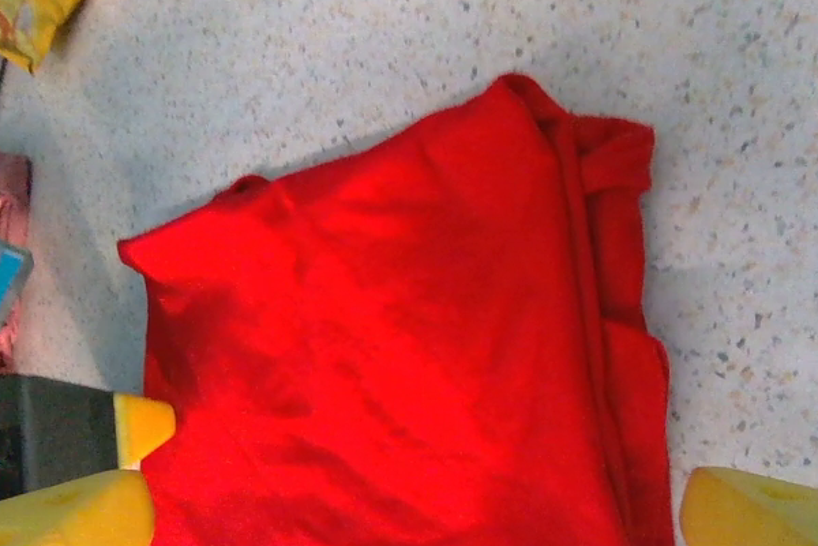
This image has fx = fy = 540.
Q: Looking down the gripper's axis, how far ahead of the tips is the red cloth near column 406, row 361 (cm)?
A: Roughly 10.8 centimeters.
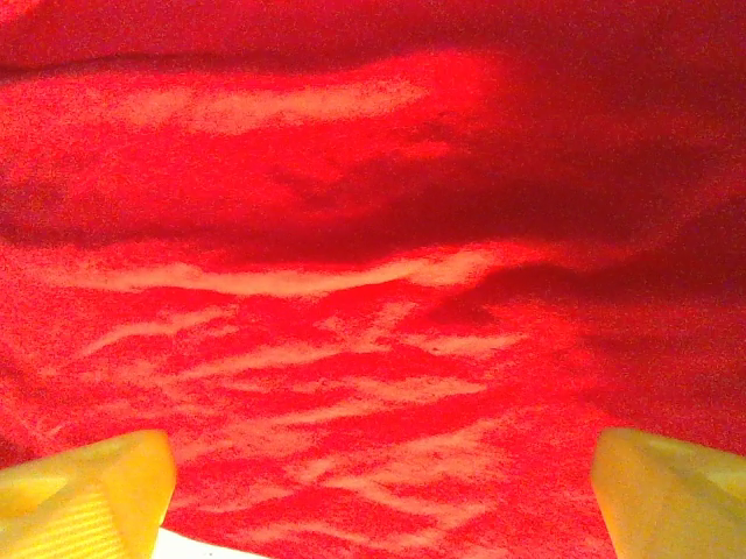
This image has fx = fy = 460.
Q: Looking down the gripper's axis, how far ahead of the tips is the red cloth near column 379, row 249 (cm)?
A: Roughly 7.2 centimeters.
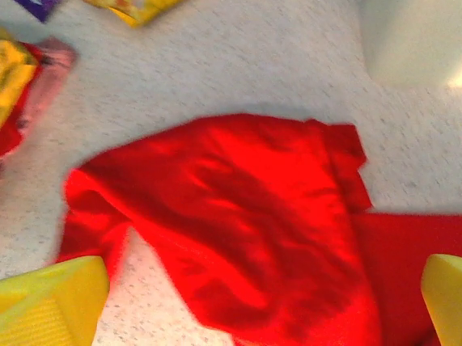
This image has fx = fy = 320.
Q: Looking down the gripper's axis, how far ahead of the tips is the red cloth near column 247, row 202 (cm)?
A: Roughly 15.3 centimeters.
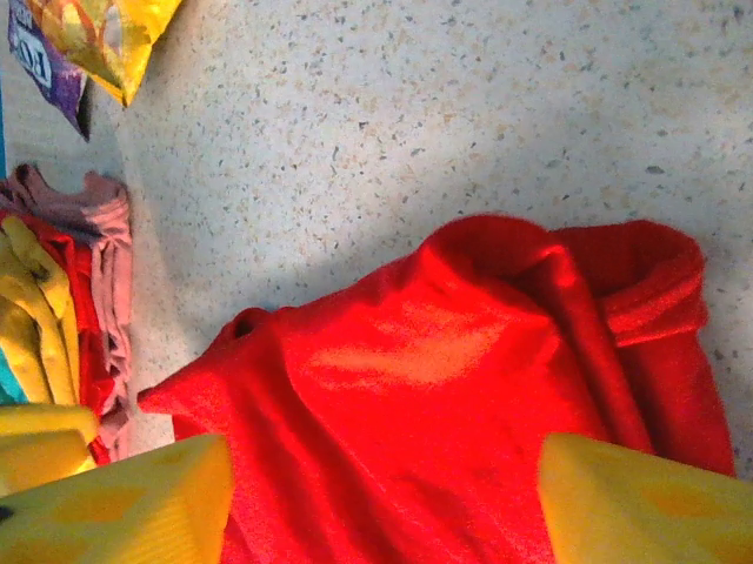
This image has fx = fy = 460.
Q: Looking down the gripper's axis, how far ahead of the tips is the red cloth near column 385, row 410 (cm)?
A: Roughly 5.0 centimeters.
